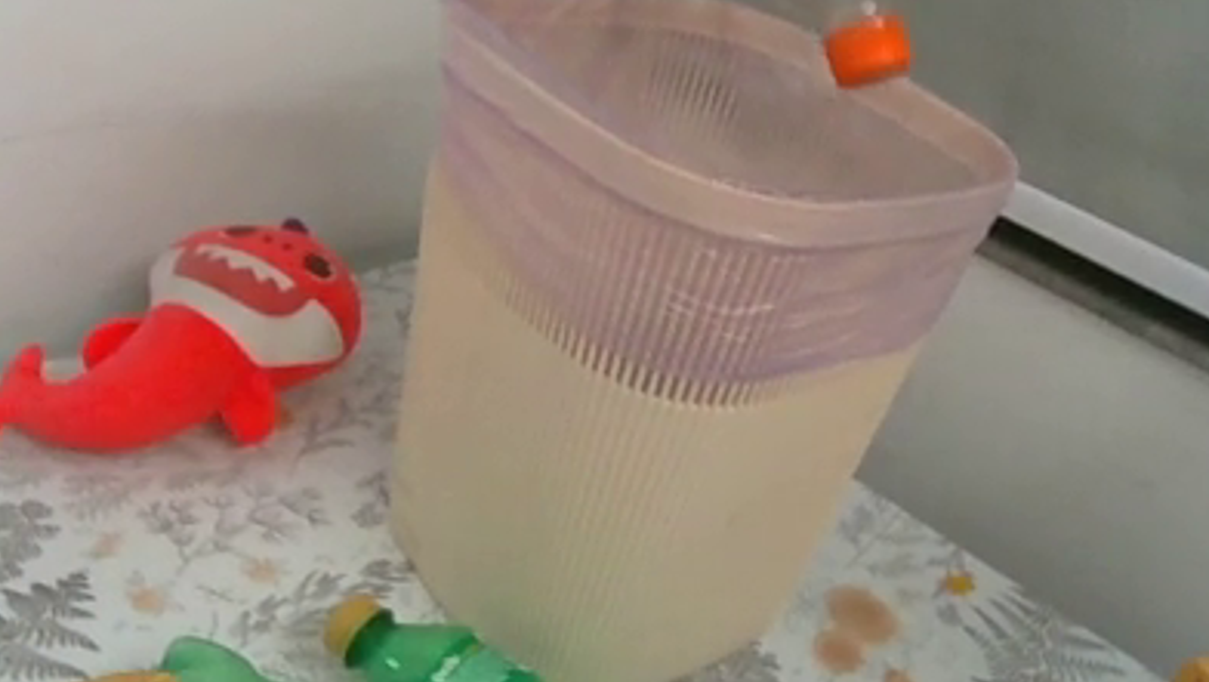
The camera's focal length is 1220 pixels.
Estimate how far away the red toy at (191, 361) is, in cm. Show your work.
Physical size: about 18.4 cm
Edge pixels: (71, 446), (338, 258)
Size in the image = sqrt((338 - 71)^2 + (446 - 258)^2) = 327 px
Depth = focal length * physical size / size in the image = 1220 * 18.4 / 327 = 68.6 cm
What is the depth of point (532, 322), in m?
0.535
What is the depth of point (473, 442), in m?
0.589
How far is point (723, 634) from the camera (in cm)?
63.6
